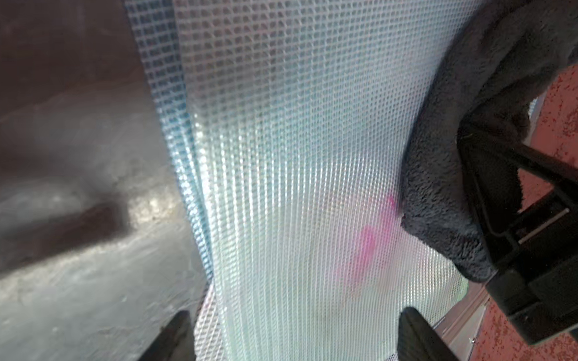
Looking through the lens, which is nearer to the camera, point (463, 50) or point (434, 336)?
point (434, 336)

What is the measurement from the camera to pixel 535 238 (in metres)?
0.174

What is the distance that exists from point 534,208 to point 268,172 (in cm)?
15.0

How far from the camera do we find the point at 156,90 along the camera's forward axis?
0.095 m

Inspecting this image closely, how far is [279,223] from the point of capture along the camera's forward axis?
0.153 meters

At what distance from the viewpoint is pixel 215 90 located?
106mm

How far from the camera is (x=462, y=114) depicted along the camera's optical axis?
200mm

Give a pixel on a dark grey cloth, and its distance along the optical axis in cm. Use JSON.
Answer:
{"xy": [508, 49], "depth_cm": 18.7}

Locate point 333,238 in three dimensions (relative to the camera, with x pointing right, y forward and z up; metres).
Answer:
(0.024, 0.185, -0.029)

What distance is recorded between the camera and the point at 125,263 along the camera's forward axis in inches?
4.48

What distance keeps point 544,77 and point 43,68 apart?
250 millimetres

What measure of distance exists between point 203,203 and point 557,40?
0.706ft

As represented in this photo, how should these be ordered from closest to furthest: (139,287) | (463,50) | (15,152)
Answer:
(15,152)
(139,287)
(463,50)

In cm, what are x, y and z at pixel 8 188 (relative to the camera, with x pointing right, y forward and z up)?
(-6.9, 8.4, -0.1)

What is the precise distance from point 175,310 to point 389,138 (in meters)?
0.129

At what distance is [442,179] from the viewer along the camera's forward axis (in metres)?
0.199

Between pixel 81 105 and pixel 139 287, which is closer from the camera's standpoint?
pixel 81 105

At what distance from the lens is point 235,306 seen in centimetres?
15.8

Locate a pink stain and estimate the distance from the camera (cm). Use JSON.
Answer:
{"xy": [368, 249], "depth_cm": 21.8}
